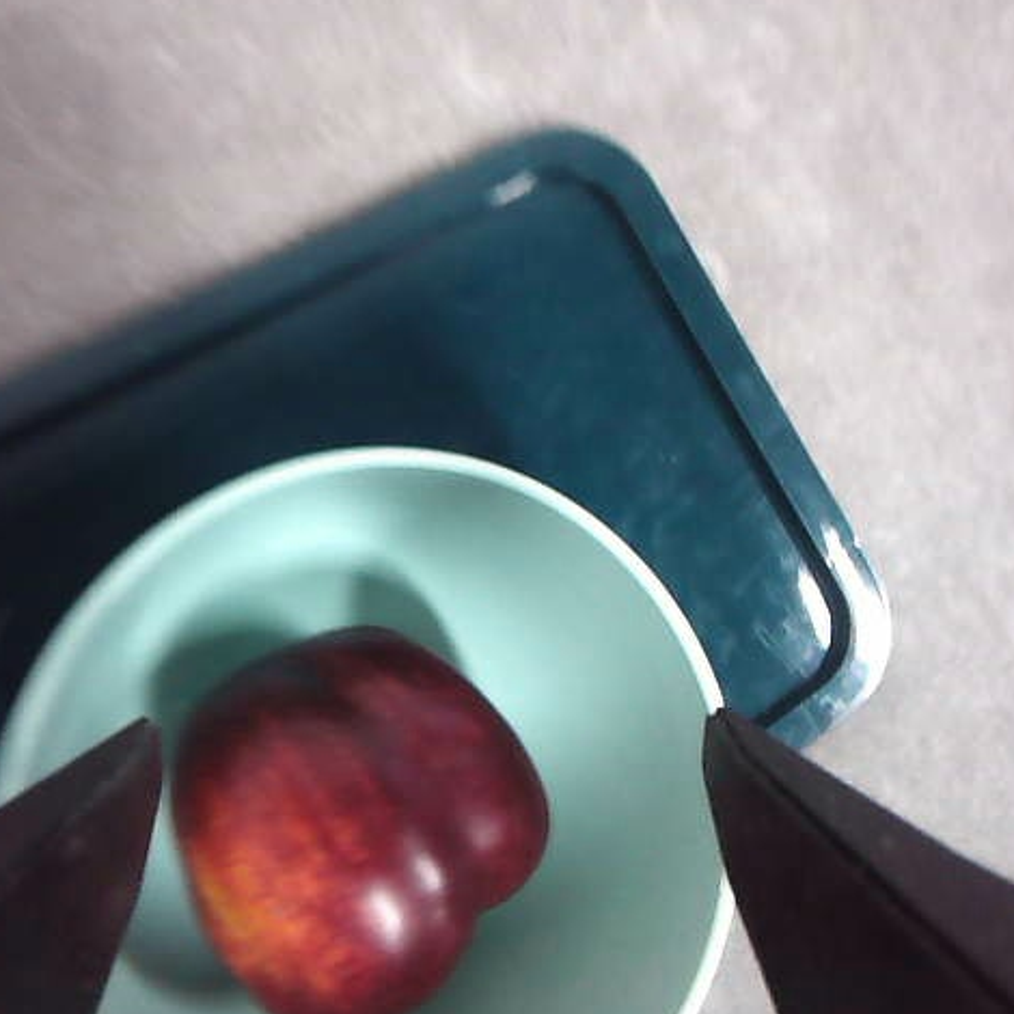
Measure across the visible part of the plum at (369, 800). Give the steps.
Physical span ≈ 6.1 cm
Opposite edges: (214, 943), (483, 697)
Apparent span = √((483 − 214)² + (943 − 697)²) = 365 px
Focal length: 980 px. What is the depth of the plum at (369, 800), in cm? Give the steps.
Depth = focal length × physical span ÷ apparent span = 980 × 6.1 ÷ 365 = 16.4 cm
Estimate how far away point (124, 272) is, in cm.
21.5
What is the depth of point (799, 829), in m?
0.095
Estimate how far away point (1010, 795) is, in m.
0.262
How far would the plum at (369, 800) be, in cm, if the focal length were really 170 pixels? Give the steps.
Depth = focal length × physical span ÷ apparent span = 170 × 6.1 ÷ 365 = 2.8 cm
